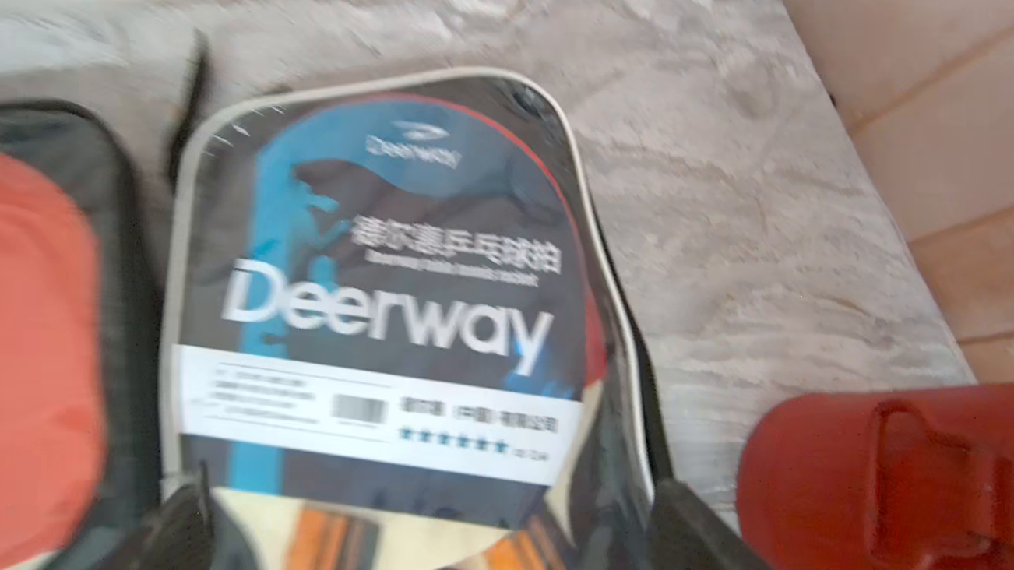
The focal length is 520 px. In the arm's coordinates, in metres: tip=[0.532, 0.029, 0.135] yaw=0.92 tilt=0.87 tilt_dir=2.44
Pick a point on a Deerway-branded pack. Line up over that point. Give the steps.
Deerway-branded pack: at (390, 284)
Spot straight below the gripper: (426, 493)
Gap right in the picture ~ -0.014 m
Gap up in the picture ~ 0.063 m
Picture right, in the arm's axes = (cos(yaw), sin(yaw)) = (cos(0.92), sin(0.92)) = (0.606, 0.796)
Picture up, in the arm's axes = (-sin(yaw), cos(yaw)) = (-0.796, 0.606)
Move = gap right * picture right + gap up * picture up = -0.014 * (0.606, 0.796) + 0.063 * (-0.796, 0.606) = (-0.059, 0.027) m
Goal = tip + move = (0.532, 0.029) + (-0.059, 0.027) = (0.473, 0.056) m
Distance to move = sqrt((-0.059)**2 + 0.027**2) = 0.065 m
Already lined up (within 0.02 m)? 0.065 >= 0.02, so no
